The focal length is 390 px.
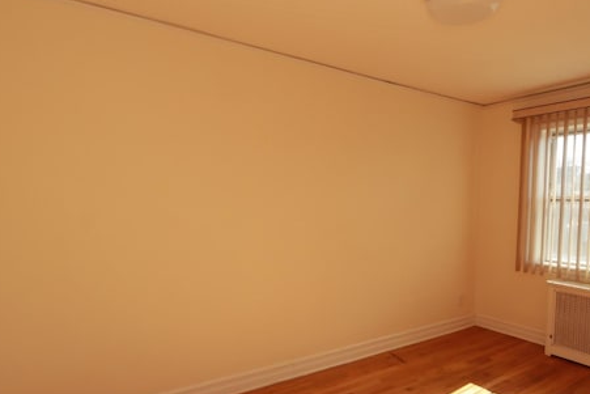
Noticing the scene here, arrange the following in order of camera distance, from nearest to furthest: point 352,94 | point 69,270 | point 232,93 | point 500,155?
1. point 69,270
2. point 232,93
3. point 352,94
4. point 500,155

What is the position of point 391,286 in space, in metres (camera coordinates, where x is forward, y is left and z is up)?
(3.55, -0.92, -0.84)

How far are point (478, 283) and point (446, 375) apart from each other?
156 cm

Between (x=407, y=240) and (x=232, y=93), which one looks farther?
(x=407, y=240)

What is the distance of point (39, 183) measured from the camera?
7.38 feet

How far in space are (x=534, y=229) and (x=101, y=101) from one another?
12.2 feet

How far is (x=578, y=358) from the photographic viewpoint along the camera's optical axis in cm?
304

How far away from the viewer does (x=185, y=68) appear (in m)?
2.63

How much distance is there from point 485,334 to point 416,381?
1468mm

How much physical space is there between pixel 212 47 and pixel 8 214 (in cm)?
152

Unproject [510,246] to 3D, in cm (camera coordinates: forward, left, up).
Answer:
(386, -226, -52)

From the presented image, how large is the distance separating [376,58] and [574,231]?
234 centimetres

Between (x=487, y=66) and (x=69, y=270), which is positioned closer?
(x=69, y=270)

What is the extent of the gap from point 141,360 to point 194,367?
1.11 ft

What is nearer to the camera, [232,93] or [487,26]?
[487,26]

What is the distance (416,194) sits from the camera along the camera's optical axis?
3.72m

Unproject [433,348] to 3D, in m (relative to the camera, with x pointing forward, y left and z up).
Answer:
(3.50, -1.32, -1.44)

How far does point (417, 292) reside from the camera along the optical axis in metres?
3.73

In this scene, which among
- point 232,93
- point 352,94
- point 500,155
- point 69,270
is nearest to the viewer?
point 69,270

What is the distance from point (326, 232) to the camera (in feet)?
10.4

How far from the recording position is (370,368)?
3.12 metres

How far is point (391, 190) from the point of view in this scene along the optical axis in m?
3.55

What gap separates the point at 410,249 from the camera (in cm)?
367
